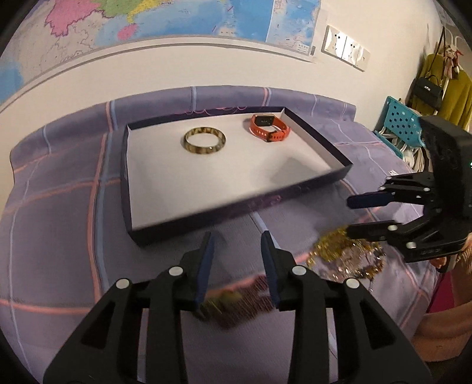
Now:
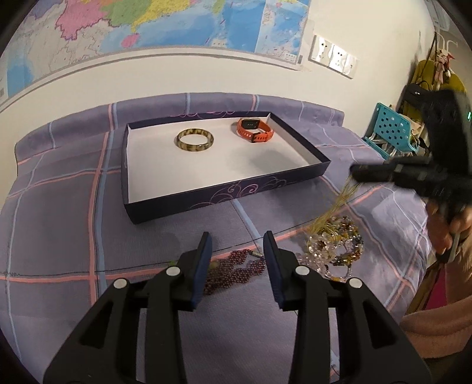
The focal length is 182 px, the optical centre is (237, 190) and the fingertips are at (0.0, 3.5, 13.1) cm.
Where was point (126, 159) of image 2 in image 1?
[127, 168]
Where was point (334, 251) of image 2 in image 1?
[358, 264]
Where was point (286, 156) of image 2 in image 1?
[306, 158]
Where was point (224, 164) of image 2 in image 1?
[239, 169]
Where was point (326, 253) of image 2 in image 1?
[350, 267]
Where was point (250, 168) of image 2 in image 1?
[268, 174]
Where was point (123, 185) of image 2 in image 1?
[123, 199]
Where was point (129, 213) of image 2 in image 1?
[133, 237]
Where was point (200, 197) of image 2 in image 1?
[215, 215]
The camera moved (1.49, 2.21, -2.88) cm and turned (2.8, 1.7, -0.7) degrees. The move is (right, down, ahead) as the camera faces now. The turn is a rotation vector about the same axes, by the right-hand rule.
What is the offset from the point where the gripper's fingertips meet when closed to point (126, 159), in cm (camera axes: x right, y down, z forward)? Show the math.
In image 1: (127, 168)
Lens distortion: too large to triangulate
Estimated depth: about 21.0 cm
Right of the camera: about -14.9 cm
Down from the camera: about -4.2 cm
Offset = (right, down, depth) - fingertips = (-14.9, -4.2, 21.0) - (0.0, 3.5, 13.1) = (-14.9, -7.7, 7.9) cm
Between the fingers? no
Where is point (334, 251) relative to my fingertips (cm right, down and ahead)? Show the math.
In image 1: (358, 264)
Lens distortion: too large to triangulate
Estimated depth: about 18.5 cm
Right of the camera: about 11.7 cm
Down from the camera: about 7.2 cm
Offset = (right, down, depth) - fingertips = (11.7, 7.2, 18.5) - (0.0, 3.5, 13.1) = (11.7, 3.7, 5.4) cm
Between the fingers? no
